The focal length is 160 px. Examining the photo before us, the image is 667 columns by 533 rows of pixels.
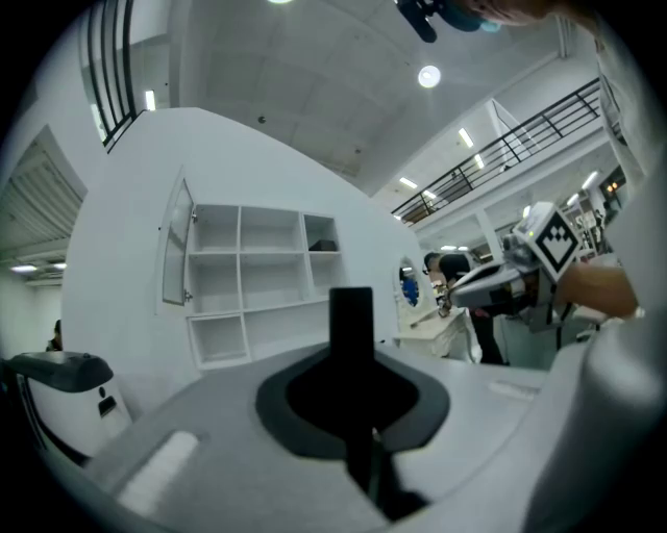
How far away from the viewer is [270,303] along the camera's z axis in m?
1.021

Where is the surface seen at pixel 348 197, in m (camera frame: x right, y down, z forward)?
(0.126, -0.805, 1.763)

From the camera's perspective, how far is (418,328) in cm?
144.4

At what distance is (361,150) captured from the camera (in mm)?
4319

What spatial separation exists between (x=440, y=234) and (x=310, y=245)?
394.0 cm

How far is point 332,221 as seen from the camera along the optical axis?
1208mm

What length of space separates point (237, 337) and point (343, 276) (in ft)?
2.706

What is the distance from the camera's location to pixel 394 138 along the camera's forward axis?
374.8cm

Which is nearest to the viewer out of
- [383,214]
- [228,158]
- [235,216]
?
[235,216]

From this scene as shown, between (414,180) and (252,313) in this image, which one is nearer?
(252,313)

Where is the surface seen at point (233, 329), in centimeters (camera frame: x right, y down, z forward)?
(-65.1, 40.3, 84.5)

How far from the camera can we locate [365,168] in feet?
15.772

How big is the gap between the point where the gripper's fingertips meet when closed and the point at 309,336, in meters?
1.114

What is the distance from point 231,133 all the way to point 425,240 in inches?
183.32

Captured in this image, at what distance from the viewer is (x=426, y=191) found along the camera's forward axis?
377.7 centimetres

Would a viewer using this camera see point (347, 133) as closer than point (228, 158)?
No

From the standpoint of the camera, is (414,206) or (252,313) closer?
(252,313)

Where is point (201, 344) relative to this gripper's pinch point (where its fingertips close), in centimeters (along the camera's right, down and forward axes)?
(-76.7, 38.6, 55.2)

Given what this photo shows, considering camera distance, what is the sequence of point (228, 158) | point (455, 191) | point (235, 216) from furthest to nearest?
point (455, 191)
point (228, 158)
point (235, 216)

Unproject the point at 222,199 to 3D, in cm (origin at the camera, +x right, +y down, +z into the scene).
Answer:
(-89.1, -51.3, 100.8)

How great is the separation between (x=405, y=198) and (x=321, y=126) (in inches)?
161.33

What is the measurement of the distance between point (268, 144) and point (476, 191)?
3865mm

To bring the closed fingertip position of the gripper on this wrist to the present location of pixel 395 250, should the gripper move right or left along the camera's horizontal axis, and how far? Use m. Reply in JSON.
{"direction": "right", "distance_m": 0.720}

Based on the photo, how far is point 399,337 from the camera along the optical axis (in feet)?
4.575

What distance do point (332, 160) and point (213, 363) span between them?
5.535 m

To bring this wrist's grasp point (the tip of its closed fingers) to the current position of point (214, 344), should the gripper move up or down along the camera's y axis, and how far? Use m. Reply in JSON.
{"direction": "down", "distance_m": 0.427}

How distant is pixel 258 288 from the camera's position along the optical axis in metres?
1.010
